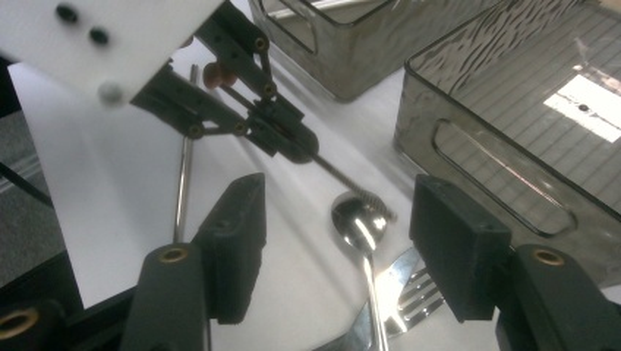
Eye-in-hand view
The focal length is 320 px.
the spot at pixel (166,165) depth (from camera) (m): 0.260
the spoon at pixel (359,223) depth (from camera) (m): 0.216
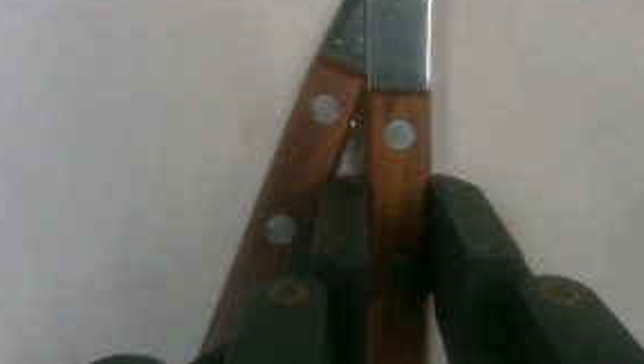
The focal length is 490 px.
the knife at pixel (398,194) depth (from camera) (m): 0.087
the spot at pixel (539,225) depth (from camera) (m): 0.111
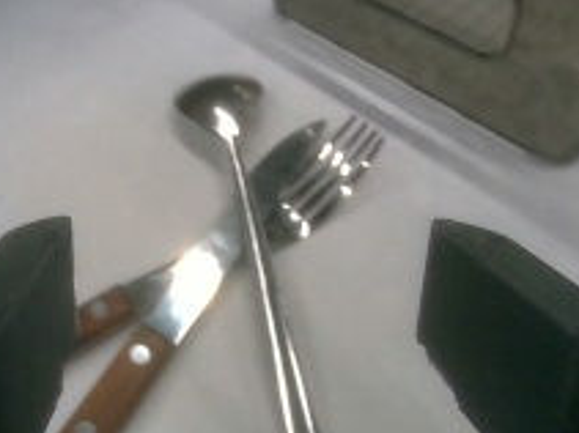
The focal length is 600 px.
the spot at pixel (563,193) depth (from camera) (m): 0.226
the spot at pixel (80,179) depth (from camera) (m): 0.231
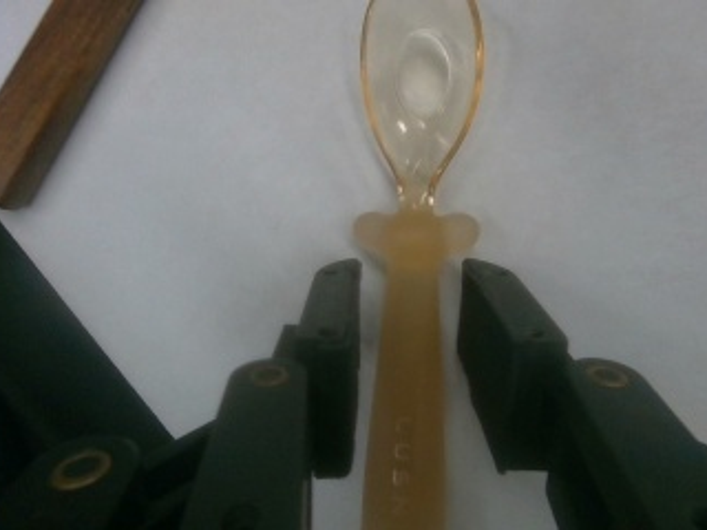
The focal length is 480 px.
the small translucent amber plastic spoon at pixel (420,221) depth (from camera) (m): 0.104
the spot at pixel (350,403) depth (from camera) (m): 0.073
